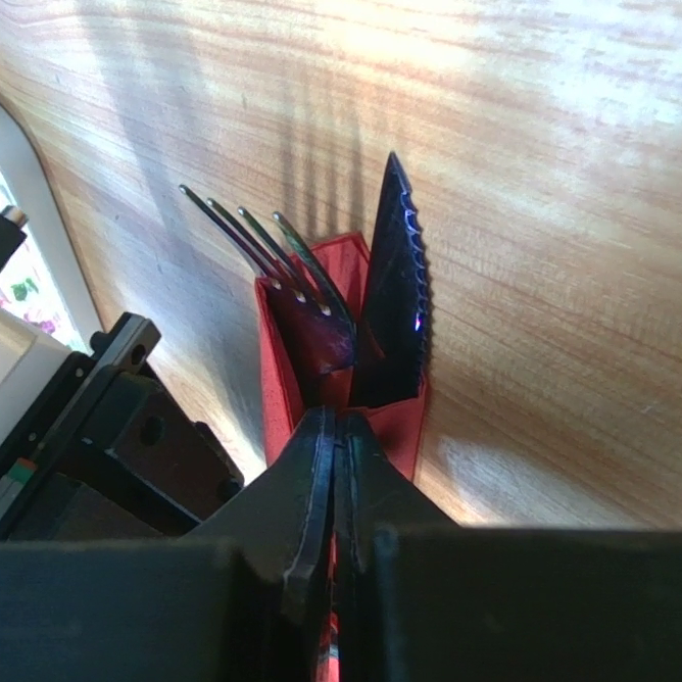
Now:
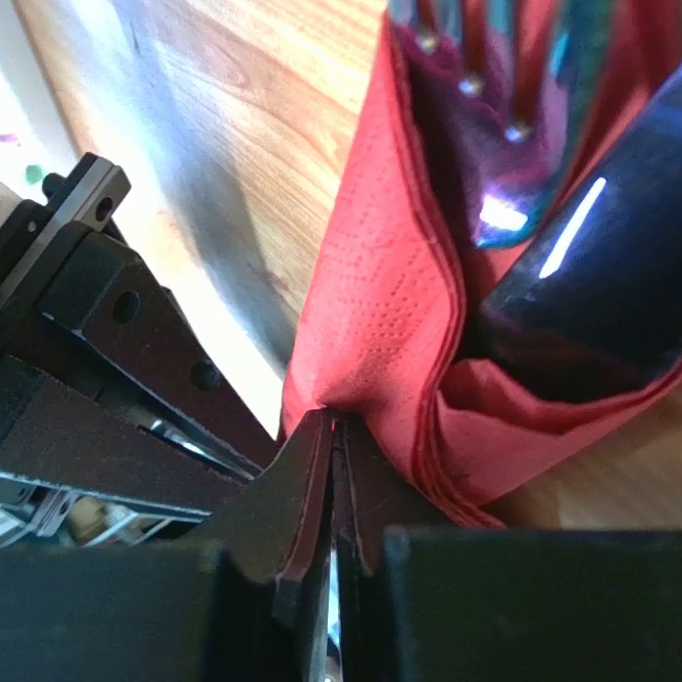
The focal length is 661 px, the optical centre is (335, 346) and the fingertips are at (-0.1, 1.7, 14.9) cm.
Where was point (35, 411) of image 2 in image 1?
[77, 518]
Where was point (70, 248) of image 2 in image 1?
[106, 384]
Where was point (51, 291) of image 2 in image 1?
[90, 420]
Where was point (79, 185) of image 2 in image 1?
[117, 337]
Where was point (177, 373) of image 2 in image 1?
[201, 487]
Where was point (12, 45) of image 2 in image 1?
[62, 261]
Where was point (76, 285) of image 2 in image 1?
[109, 413]
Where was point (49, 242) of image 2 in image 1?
[90, 382]
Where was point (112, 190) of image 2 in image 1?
[144, 338]
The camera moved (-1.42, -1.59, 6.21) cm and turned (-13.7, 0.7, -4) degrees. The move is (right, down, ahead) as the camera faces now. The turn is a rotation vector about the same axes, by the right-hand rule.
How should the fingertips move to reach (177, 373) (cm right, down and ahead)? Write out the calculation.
Same point in image 1: (201, 487)
Lens distortion: small
Without the rotation = (201, 487) rotated by (13.7, -0.7, 4) degrees = (191, 317)
Shift in y = 317 - 373 = -56 px
Pixels from centre = 317 - 346 = -29 px
Depth = (focal length * move down - pixels from centre * move ahead) / shift = (661 * (-1.59) - (-29) * 6.21) / (-56) = (-1050.99 - (-180.09)) / (-56) = -870.9 / (-56) = 15.6 cm
Right of the camera = (x - centre x) * depth / focal length = (177 - 335) * 15.6 / 661 = -3.7 cm
Down from the camera = (y - centre y) * depth / focal length = (373 - 346) * 15.6 / 661 = 0.6 cm
Offset = (right, down, depth) - fingertips = (-3.7, 0.6, 15.6) - (-0.1, 1.7, 14.9) = (-3.6, -1.1, 0.7) cm
Between the fingers? maybe
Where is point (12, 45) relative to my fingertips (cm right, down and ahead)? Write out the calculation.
Same point in image 1: (62, 261)
Lens distortion: small
Without the rotation = (62, 261) rotated by (13.7, -0.7, 4) degrees = (47, 70)
Shift in x = 47 - 12 = 35 px
Pixels from centre = 47 - 335 = -288 px
Depth = (focal length * move right - pixels from centre * move ahead) / shift = (661 * (-1.42) - (-288) * 6.21) / 35 = (-938.62 - (-1788.48)) / 35 = 849.86 / 35 = 24.3 cm
Right of the camera ≈ -12.0 cm
Down from the camera ≈ -11.2 cm
Offset = (right, down, depth) - fingertips = (-12.0, -11.2, 24.3) - (-0.1, 1.7, 14.9) = (-11.9, -12.9, 9.4) cm
Between the fingers? no
